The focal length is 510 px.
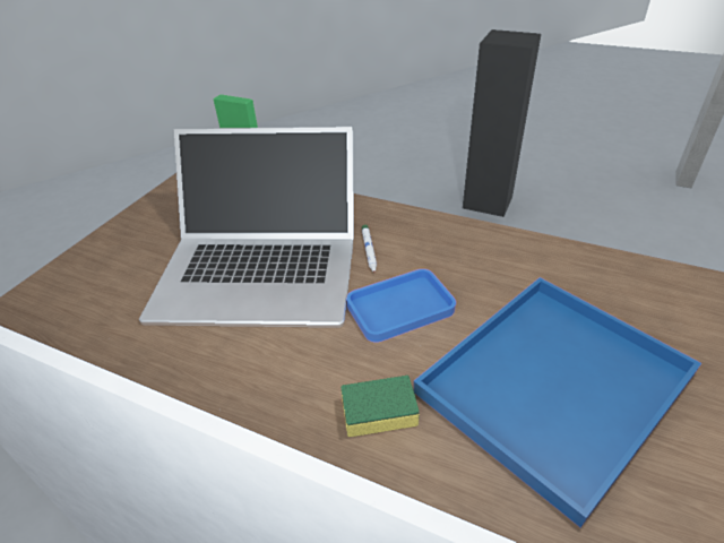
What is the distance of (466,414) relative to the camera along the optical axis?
705 millimetres

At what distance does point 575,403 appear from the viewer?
28.04 inches

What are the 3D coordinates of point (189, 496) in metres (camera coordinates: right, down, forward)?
(-0.228, 0.296, 0.677)

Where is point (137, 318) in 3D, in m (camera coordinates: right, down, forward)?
(-0.385, 0.080, 0.878)

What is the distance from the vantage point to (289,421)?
711 mm

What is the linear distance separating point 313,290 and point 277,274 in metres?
0.082

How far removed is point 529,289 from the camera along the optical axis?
85.8cm

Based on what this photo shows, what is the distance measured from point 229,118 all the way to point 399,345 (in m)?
1.539

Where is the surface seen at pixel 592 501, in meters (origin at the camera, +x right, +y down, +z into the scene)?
(0.263, 0.263, 0.585)

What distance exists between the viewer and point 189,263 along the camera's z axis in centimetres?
96.8

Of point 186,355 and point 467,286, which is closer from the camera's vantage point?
point 186,355

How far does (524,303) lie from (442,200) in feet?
6.312

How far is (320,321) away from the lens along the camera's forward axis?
0.839 metres

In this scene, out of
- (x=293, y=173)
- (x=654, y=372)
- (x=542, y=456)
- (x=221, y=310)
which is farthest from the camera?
(x=293, y=173)

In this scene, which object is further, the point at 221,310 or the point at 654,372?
the point at 221,310

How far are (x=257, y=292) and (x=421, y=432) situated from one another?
381 mm

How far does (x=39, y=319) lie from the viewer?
0.886 m

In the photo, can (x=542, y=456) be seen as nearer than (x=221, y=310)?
Yes

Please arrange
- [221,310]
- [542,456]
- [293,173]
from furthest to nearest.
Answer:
[293,173], [221,310], [542,456]

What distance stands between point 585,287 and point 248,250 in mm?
621

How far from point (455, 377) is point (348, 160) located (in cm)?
46.3

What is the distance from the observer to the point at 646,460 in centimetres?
64.7

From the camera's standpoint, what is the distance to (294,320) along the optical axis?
843mm
